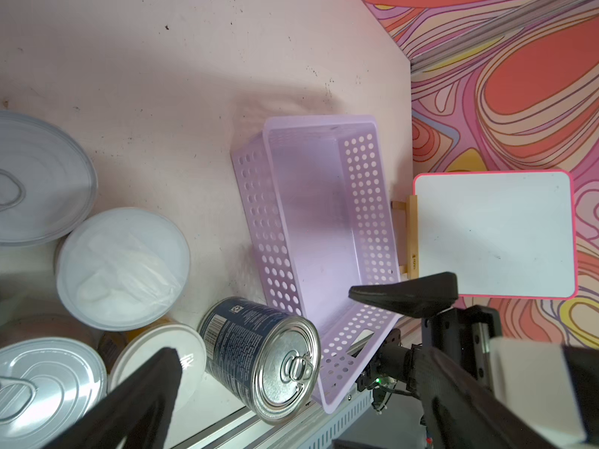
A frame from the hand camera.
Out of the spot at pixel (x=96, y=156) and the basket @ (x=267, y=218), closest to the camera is the spot at pixel (x=96, y=156).
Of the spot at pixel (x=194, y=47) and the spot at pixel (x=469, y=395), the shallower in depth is the spot at pixel (x=469, y=395).
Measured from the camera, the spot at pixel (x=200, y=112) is 285 mm away.
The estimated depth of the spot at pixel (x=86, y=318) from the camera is 151 mm.
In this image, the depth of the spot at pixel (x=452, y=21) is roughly 664 mm.
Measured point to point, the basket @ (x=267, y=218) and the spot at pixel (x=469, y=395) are 237 mm apart.
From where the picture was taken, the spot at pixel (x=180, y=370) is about 103 mm away.
